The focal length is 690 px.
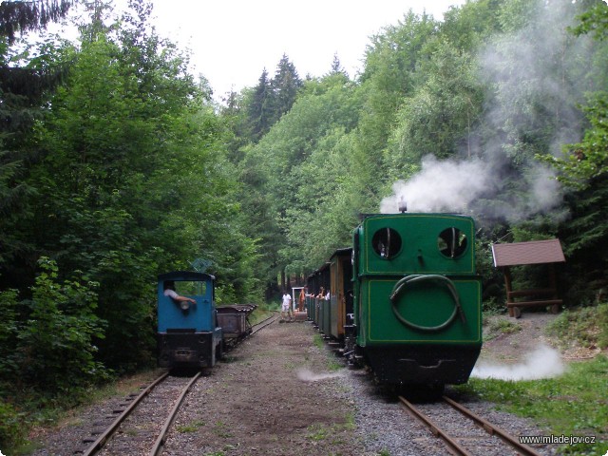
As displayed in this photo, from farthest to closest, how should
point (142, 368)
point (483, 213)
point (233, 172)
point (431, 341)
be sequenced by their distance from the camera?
point (233, 172), point (483, 213), point (142, 368), point (431, 341)

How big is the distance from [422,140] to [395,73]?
1878cm

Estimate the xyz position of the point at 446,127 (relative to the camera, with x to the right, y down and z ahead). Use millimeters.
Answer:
(6041, -4263, 29234)

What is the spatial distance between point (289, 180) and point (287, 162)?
225 cm

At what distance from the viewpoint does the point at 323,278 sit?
25.7m

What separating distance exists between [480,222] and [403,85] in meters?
23.2

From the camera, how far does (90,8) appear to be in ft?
86.6

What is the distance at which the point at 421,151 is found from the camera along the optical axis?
1188 inches

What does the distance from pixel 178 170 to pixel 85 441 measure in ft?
43.7

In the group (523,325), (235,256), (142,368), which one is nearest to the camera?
(142,368)

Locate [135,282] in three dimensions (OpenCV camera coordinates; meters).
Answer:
(-3.70, 1.20, 15.09)

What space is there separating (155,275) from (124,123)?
3.99 meters

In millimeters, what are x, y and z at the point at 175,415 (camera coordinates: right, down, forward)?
(-1908, 2781, 10188)

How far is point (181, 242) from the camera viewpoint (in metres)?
18.9

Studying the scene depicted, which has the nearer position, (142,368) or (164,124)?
(142,368)

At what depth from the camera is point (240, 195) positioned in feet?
158

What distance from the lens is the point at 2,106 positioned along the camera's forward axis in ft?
38.9

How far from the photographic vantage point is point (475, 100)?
96.6ft

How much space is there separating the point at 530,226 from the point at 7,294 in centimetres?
1763

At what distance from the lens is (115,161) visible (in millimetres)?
16719

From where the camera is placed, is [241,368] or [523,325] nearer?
[241,368]

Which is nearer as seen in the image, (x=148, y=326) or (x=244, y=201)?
(x=148, y=326)

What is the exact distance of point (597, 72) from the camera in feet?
74.8
